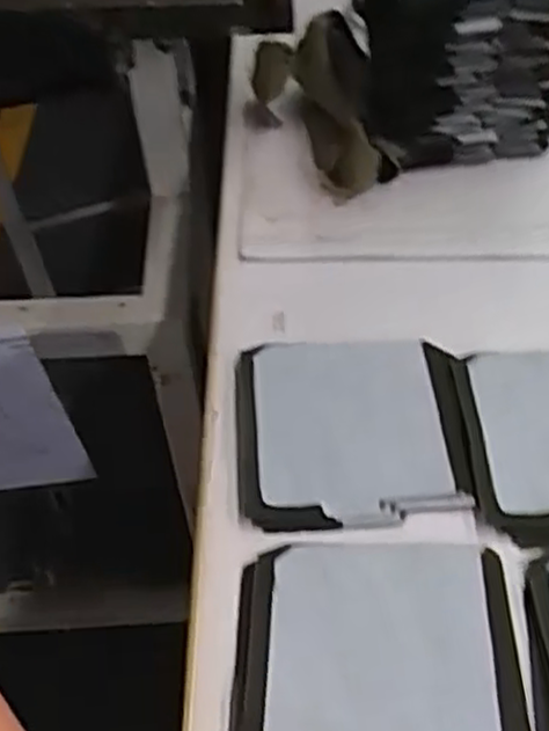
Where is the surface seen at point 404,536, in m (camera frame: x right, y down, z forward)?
(0.071, 0.094, 0.452)

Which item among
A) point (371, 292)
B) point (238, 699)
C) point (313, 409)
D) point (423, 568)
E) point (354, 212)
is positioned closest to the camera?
point (238, 699)

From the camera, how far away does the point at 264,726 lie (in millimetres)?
376

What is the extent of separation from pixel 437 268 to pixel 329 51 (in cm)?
21.2

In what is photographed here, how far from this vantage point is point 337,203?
68.0 cm

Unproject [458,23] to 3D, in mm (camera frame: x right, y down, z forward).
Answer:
(133, -241, 636)

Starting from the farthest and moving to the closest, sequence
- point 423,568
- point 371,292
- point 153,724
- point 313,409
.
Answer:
point 153,724
point 371,292
point 313,409
point 423,568

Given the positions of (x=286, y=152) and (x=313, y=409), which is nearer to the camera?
(x=313, y=409)

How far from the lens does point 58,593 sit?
3.583 ft

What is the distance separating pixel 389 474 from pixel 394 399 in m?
0.058

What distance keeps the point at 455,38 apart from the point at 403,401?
0.292 meters

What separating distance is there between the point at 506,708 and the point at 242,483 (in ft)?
0.605

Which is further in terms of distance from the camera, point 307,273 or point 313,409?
point 307,273

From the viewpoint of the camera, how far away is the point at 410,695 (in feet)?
1.261

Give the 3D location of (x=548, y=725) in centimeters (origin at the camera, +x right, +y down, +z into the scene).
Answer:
(12.7, 16.6, 36.8)

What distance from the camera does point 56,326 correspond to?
0.764 m

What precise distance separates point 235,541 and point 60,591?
716mm

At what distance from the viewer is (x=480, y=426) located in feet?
1.642

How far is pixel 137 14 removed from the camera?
27.08 inches

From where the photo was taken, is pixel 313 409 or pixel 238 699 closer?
pixel 238 699

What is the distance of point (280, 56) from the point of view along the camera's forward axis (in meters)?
0.744

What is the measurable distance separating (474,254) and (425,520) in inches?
9.42

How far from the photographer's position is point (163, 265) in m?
0.805
